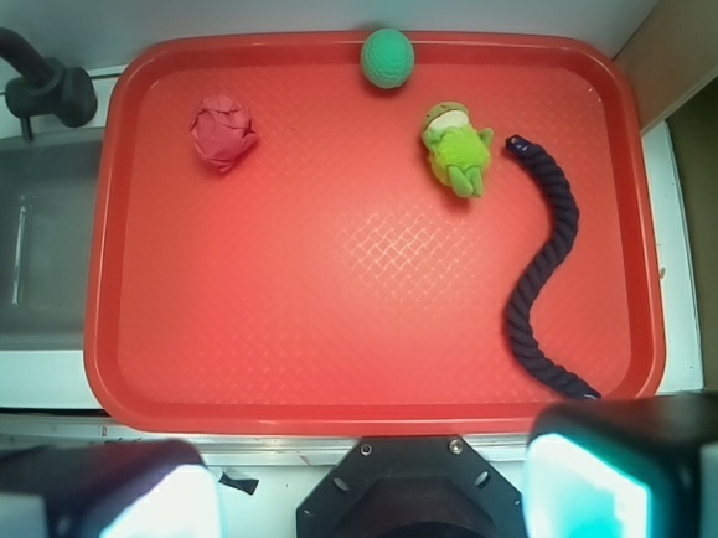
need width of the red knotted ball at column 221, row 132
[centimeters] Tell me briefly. Around 4.2 centimetres, I'd say.
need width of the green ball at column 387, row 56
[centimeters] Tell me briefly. Around 4.0 centimetres, I'd say.
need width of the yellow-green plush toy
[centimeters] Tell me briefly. Around 4.8 centimetres, I'd say.
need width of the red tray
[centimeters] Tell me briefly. Around 25.8 centimetres, I'd say.
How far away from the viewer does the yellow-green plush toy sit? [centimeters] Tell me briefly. I'd estimate 28.3 centimetres.
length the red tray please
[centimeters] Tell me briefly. close to 41.2 centimetres
